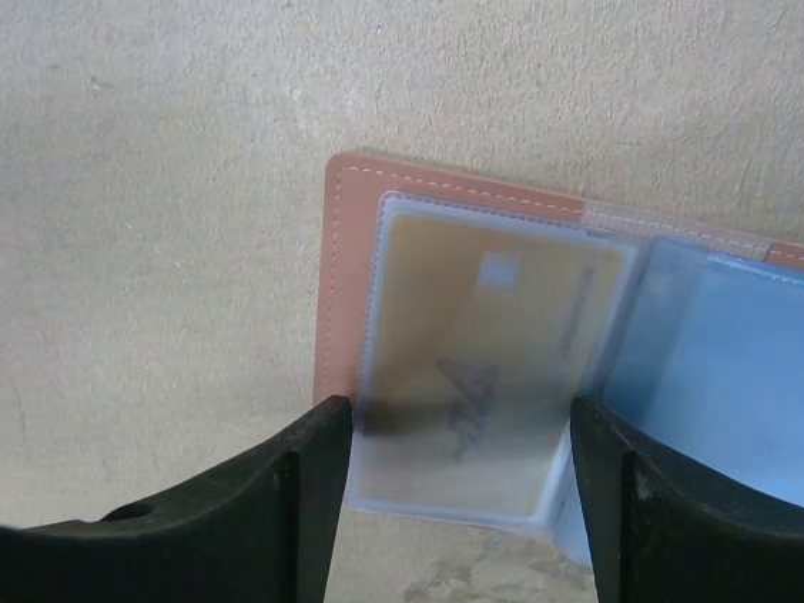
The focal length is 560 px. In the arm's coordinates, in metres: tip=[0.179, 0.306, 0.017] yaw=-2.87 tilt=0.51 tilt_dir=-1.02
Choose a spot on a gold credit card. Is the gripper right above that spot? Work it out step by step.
Gold credit card: at (489, 317)
Going straight down, the gripper lands at: (464, 398)
Error right in the image ≈ 0.007 m
Error up in the image ≈ 0.025 m
Image right, in the arm's axes = (cos(yaw), sin(yaw)) = (cos(-2.87), sin(-2.87)) = (-0.963, -0.268)
Image up, in the arm's axes = (-sin(yaw), cos(yaw)) = (0.268, -0.963)
Move = error right · image right + error up · image up = 0.007 · (-0.963, -0.268) + 0.025 · (0.268, -0.963) = (0.000, -0.026) m
Goal = tip + move = (0.179, 0.306) + (0.000, -0.026) = (0.179, 0.280) m
Distance to move = √(0.000² + (-0.026)²) = 0.026 m
Lined up (within 0.02 m)? 0.026 ≥ 0.02, so no
